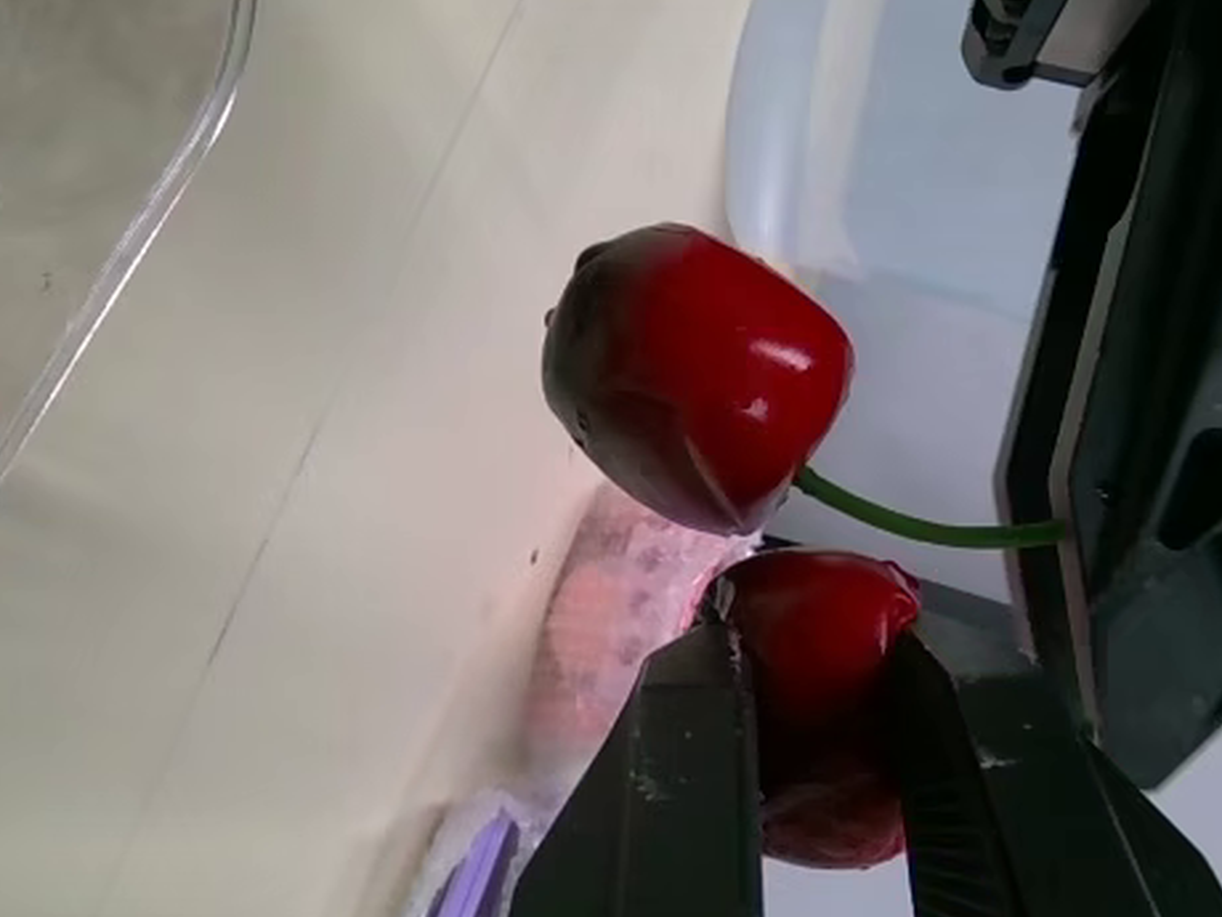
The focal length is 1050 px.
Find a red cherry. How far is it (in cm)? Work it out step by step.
Location: (692, 373)
Opposite edges: (565, 292), (808, 454)
Apparent size = sqrt((808 - 565)**2 + (454 - 292)**2) = 292 px
Physical size ~ 2.7 cm
Distance from the camera = focal length * physical size / apparent size = 1050 * 2.7 / 292 = 9.7 cm
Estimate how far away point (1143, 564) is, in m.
0.090
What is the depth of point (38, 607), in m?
0.218
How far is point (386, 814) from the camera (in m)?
0.377
